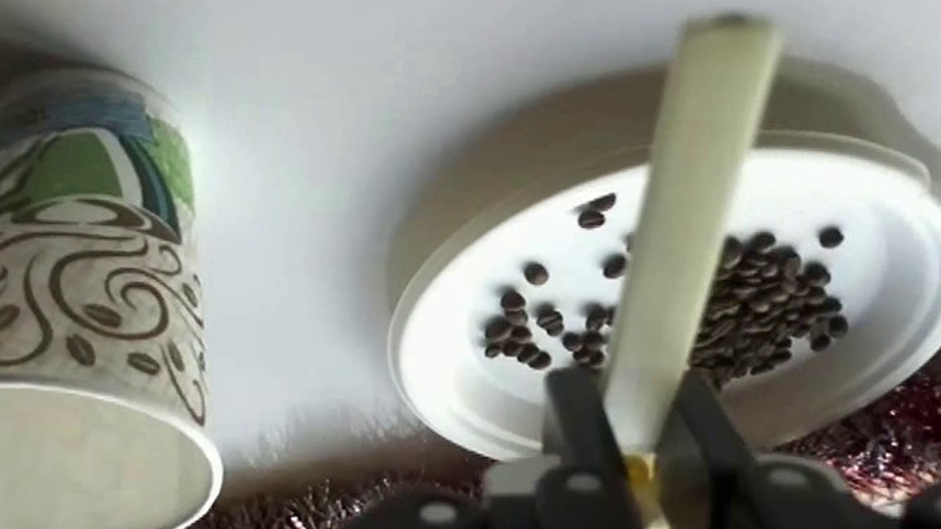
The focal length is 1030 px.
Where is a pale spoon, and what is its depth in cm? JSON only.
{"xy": [687, 213], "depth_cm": 13.4}
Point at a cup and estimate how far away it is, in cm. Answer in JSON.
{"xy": [44, 297], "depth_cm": 23.3}
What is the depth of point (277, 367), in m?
0.428
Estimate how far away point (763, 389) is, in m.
0.455
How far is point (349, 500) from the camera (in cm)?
50.4
